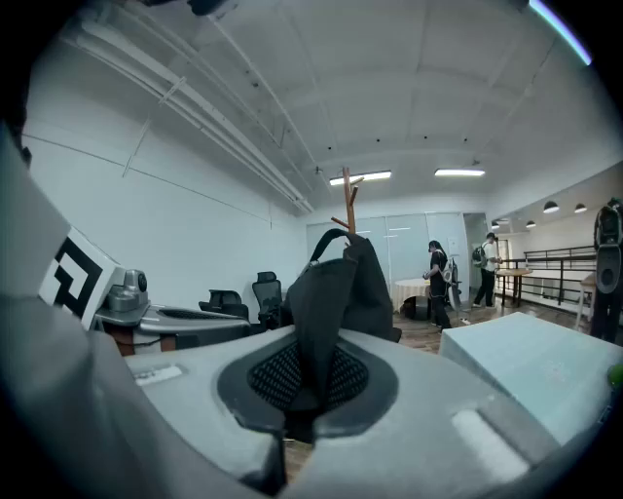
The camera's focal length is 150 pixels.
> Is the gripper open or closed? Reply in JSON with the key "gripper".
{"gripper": "closed"}
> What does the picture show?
A fisheye view of a white-walled room with a black bag in the foreground, office chairs, tables and two people standing in the background.
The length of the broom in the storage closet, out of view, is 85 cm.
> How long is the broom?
The broom is 85 cm long.
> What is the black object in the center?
A black fabric bag
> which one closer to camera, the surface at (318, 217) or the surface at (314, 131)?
the surface at (314, 131)
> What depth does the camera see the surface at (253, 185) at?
2.35 metres
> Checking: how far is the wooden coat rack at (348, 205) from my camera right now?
0.63 metres
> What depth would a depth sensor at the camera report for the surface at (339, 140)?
2.58 metres
